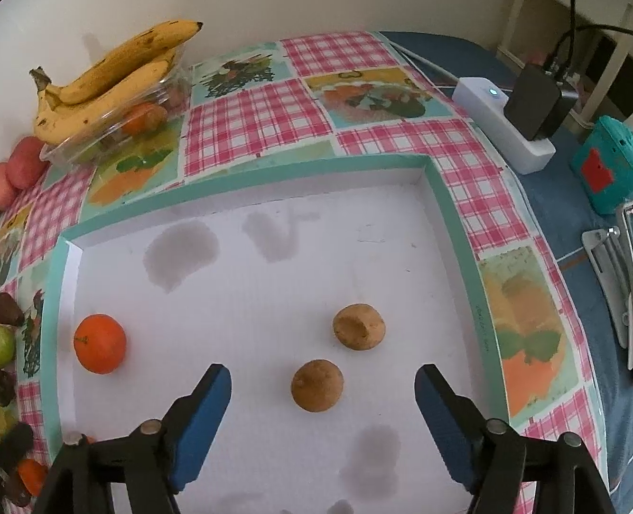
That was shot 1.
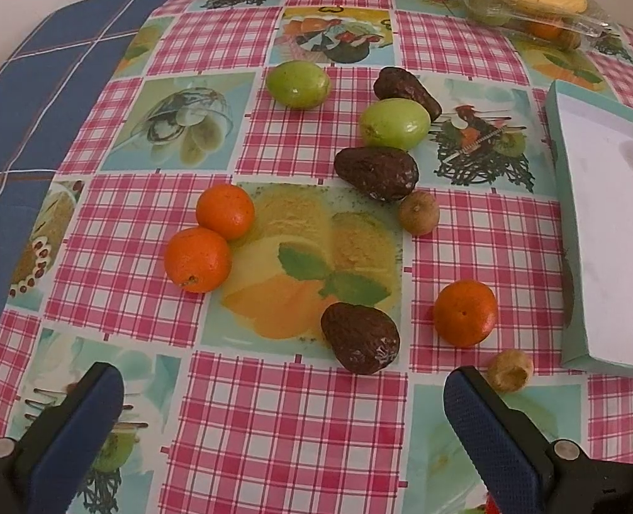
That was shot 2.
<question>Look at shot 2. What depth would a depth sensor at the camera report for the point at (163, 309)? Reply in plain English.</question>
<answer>About 22.5 cm.</answer>
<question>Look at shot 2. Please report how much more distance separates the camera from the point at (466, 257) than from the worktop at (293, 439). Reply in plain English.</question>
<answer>Roughly 4.4 cm.</answer>
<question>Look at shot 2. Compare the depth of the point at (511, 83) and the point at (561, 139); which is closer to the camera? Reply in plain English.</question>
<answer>That would be the point at (561, 139).</answer>
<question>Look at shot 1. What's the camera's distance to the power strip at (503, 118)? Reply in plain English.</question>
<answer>It's 20.5 cm away.</answer>
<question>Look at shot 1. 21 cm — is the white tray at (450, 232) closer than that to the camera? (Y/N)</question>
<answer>Y</answer>
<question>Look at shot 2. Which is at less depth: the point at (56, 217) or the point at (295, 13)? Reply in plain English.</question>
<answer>The point at (56, 217) sits closer.</answer>
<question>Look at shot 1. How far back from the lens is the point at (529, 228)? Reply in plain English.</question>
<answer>Estimated at 18.5 cm.</answer>
